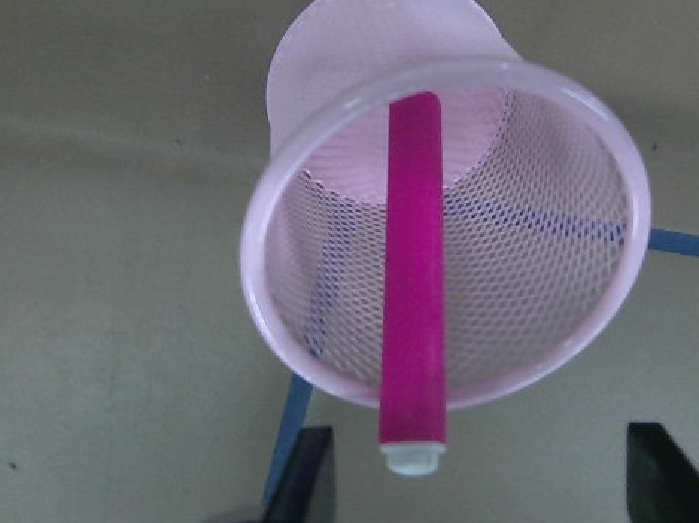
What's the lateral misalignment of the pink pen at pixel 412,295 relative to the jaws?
Left: 1.6 centimeters.

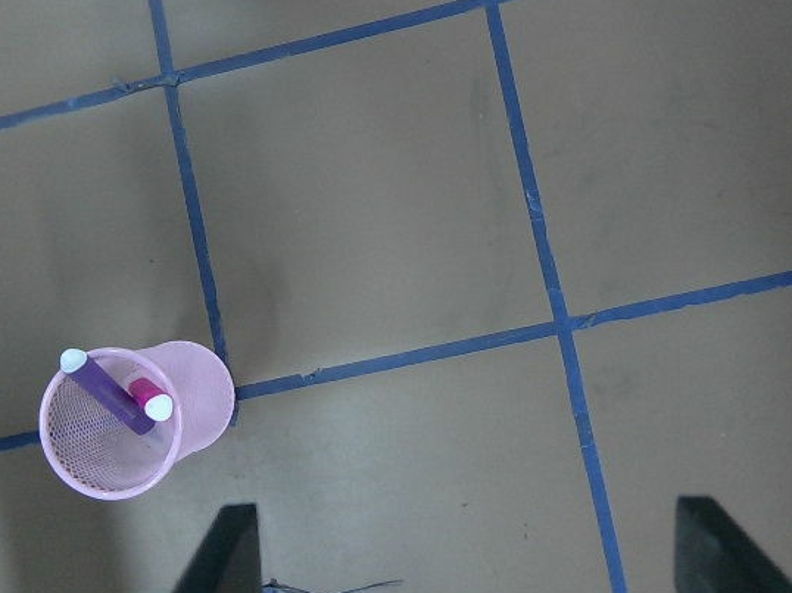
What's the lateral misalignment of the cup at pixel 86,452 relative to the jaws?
Left: 22.1 centimeters.

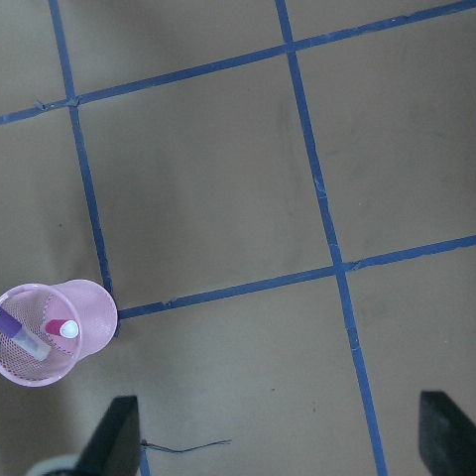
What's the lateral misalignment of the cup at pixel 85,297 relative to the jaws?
Left: 16.4 centimeters.

